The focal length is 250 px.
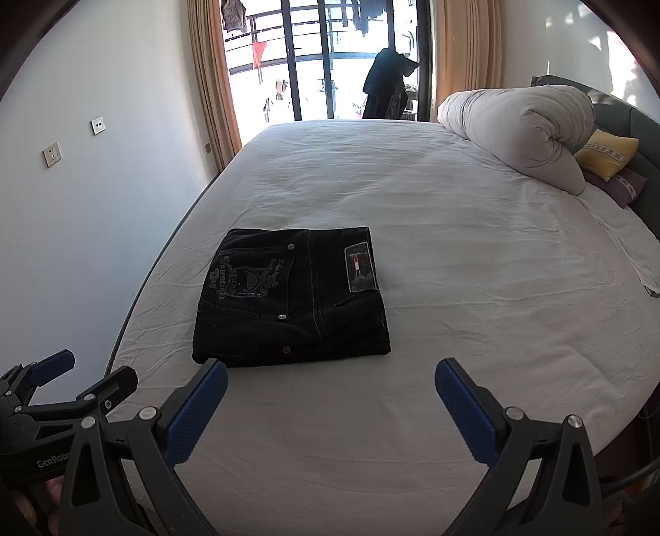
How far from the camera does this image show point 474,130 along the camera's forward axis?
85.5cm

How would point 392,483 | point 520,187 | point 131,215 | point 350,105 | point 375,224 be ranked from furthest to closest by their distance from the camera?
1. point 350,105
2. point 131,215
3. point 520,187
4. point 375,224
5. point 392,483

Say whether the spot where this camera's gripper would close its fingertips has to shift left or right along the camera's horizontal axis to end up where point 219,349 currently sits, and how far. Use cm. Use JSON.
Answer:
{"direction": "left", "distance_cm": 13.3}

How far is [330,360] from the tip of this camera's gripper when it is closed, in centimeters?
16.9

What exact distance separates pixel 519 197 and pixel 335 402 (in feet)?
2.50

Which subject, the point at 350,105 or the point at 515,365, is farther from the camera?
the point at 350,105

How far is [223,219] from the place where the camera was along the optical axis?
50.5 cm

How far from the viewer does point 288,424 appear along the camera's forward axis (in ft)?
0.80

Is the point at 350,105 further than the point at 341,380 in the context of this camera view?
Yes

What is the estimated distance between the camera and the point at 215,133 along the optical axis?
1699 millimetres

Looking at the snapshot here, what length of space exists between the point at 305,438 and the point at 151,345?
257 mm

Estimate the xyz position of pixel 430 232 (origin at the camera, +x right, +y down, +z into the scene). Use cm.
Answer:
(18.7, -10.0, 43.7)

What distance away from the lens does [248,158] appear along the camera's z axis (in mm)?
786

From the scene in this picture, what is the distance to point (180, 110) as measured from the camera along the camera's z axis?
1212 millimetres

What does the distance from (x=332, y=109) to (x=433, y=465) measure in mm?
2690

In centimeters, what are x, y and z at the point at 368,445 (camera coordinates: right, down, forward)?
(4.0, 16.5, 22.2)

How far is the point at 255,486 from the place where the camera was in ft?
0.62

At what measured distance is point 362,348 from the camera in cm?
28.4

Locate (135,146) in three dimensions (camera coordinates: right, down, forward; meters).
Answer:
(-1.038, -0.742, 0.888)

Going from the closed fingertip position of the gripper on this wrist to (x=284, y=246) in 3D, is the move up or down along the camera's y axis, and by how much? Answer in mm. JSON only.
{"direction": "up", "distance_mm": 96}

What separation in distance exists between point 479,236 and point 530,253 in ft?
0.41

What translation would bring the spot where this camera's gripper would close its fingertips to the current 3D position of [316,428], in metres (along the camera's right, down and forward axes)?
(-0.016, 0.115, 0.110)

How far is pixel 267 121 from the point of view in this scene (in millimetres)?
2451

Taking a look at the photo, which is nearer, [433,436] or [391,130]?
[433,436]

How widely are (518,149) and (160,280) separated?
1167mm

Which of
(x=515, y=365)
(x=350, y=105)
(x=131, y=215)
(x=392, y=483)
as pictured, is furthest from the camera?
(x=350, y=105)

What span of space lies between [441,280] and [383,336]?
0.465 ft
